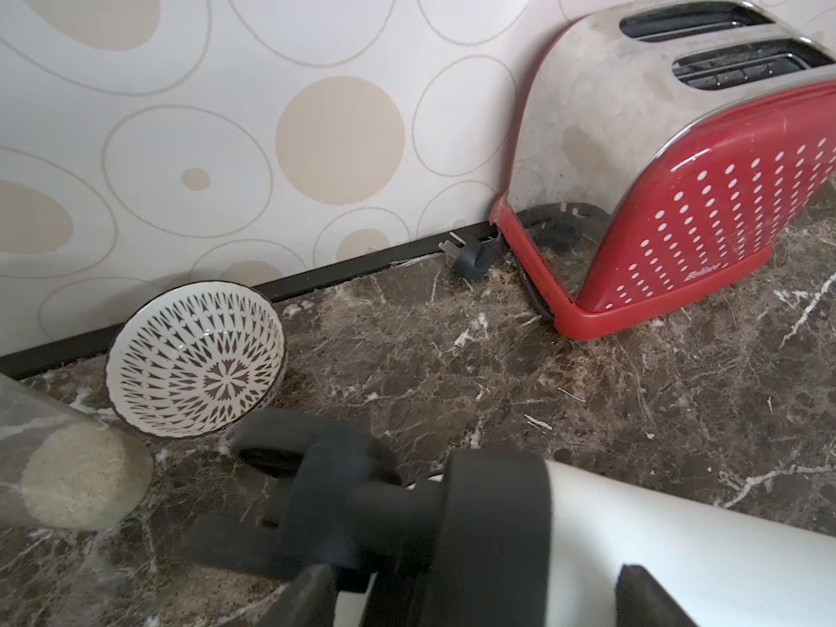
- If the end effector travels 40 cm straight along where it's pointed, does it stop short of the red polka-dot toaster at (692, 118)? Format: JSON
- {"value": false}
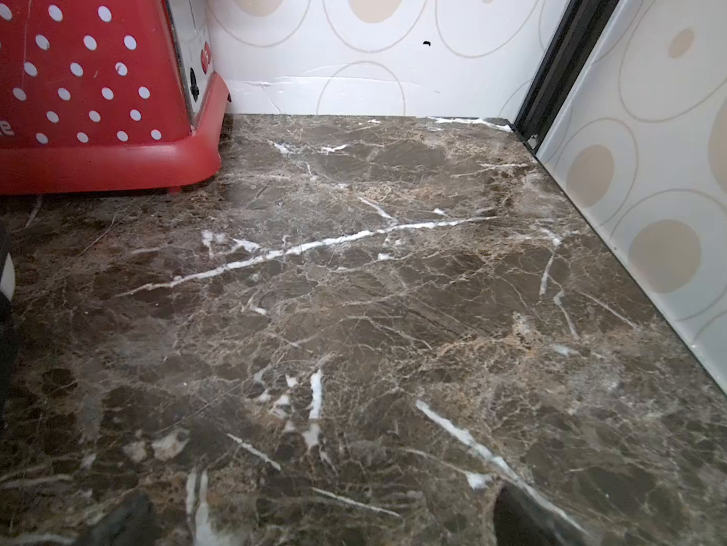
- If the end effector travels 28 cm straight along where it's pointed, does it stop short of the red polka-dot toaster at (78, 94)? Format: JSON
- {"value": false}
